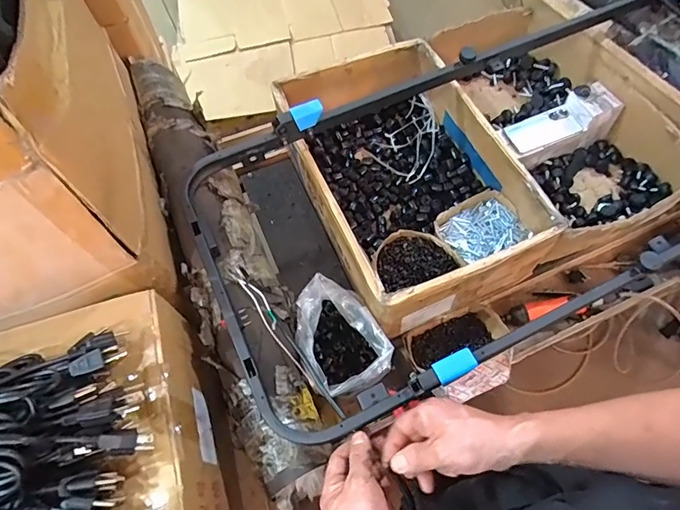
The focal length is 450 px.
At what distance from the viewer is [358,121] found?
1.05 meters

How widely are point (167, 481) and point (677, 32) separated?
124.5 cm

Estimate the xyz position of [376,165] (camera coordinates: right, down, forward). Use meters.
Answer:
(0.082, -0.198, 0.995)

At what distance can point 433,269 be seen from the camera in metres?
0.82

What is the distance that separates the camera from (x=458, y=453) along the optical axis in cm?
46.5

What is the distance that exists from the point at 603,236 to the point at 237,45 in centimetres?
188.9

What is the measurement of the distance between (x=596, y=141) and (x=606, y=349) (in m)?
0.74

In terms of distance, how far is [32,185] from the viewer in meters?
0.47

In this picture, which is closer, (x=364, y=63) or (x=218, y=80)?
(x=364, y=63)

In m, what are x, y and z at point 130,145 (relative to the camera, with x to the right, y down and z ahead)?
(-0.313, -0.165, 0.703)

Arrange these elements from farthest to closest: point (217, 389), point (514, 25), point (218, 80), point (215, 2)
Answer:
point (215, 2)
point (218, 80)
point (514, 25)
point (217, 389)

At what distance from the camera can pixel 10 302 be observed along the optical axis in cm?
57.2

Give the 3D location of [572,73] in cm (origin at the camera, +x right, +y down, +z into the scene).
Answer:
(55.9, -43.6, 105.6)

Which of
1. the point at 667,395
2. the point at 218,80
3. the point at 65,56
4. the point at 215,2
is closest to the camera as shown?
the point at 667,395

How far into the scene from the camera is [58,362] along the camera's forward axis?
1.782ft

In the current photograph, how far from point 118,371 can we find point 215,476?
0.20 metres

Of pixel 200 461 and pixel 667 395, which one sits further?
pixel 200 461

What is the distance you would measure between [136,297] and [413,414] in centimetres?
39.8

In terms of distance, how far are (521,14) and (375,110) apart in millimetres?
460

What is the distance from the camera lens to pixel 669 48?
938 mm

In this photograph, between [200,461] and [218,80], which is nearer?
[200,461]

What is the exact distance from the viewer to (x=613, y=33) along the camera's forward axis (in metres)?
1.00

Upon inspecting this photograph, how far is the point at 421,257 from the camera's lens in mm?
832
